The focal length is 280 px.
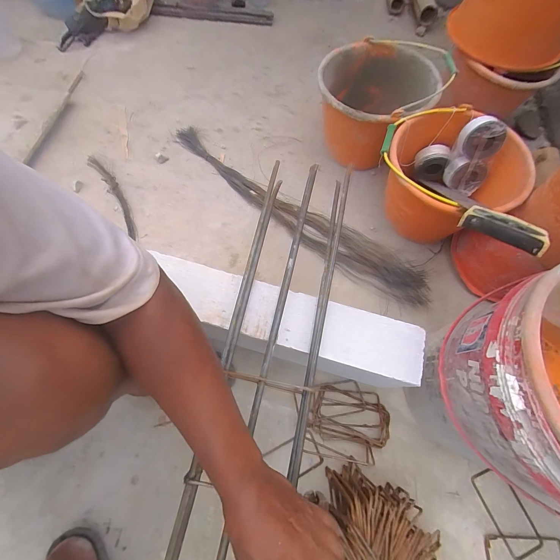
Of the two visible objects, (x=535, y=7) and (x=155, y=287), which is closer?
(x=155, y=287)

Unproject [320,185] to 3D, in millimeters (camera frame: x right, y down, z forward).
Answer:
(121, -285, 855)

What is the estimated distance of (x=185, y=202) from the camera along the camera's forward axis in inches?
34.46

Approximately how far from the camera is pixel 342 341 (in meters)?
0.492

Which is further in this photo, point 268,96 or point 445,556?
point 268,96

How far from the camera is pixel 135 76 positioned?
1215 mm

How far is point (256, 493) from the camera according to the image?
269 millimetres

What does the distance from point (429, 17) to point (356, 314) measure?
52.11 inches

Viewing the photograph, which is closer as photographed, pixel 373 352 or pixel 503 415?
pixel 503 415

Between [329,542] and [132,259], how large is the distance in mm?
328

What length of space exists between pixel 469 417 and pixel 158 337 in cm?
46.1

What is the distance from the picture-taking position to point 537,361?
308mm

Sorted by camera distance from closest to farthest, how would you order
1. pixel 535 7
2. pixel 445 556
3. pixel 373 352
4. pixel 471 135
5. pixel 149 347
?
1. pixel 149 347
2. pixel 373 352
3. pixel 445 556
4. pixel 471 135
5. pixel 535 7

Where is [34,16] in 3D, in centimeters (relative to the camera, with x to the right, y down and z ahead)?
(-102.4, -110.0, 117.8)

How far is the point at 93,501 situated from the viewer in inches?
22.87

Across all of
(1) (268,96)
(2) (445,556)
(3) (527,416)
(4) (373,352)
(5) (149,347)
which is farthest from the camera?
(1) (268,96)

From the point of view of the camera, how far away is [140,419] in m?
0.638

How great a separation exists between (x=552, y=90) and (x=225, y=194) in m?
1.151

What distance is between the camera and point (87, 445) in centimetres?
61.4

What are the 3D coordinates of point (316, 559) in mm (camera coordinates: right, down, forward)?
(33, 249, 252)

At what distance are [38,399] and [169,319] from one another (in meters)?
0.104

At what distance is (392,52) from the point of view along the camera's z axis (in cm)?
81.3

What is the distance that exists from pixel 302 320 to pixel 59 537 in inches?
24.37
